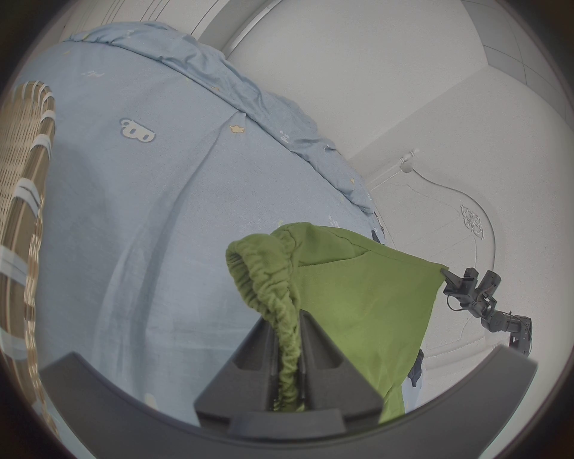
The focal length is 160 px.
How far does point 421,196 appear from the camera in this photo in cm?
82.8

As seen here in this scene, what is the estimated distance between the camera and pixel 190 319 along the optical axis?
91 mm

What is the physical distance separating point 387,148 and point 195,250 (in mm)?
1696

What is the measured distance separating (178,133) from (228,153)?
78 millimetres

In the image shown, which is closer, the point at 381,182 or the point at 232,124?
the point at 232,124

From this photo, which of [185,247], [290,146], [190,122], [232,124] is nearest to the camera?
[185,247]

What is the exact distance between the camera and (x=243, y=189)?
0.200 meters

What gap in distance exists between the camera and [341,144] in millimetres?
1439

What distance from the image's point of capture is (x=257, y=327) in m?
0.068

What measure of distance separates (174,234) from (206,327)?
0.259 feet

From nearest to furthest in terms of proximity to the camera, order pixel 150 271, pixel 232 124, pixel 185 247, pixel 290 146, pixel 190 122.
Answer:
pixel 150 271 → pixel 185 247 → pixel 190 122 → pixel 232 124 → pixel 290 146

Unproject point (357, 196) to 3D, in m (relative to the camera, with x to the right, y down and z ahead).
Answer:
(0.316, -0.150, 0.657)

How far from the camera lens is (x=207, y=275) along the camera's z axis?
117 millimetres

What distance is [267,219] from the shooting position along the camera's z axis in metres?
0.206

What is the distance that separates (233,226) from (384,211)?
3.825ft

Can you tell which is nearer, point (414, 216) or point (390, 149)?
point (414, 216)

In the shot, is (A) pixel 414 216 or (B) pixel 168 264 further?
(A) pixel 414 216

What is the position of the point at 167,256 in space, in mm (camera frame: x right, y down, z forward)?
(-92, 21, 101)

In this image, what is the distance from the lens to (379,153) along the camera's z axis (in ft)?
4.174

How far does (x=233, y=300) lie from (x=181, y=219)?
85 mm

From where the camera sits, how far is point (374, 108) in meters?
1.112

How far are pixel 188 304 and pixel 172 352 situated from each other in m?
0.037

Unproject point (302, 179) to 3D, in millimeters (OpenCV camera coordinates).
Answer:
(37, -122, 365)
